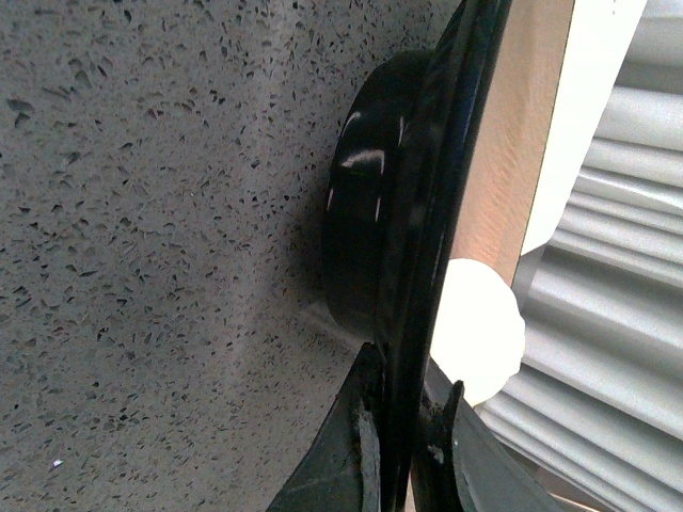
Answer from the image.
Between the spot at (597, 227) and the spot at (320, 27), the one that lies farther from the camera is the spot at (597, 227).
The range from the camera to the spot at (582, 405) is 61.4 centimetres.
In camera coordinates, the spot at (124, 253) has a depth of 10.4 centimetres.
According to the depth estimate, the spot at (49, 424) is 10.5 centimetres from the camera.
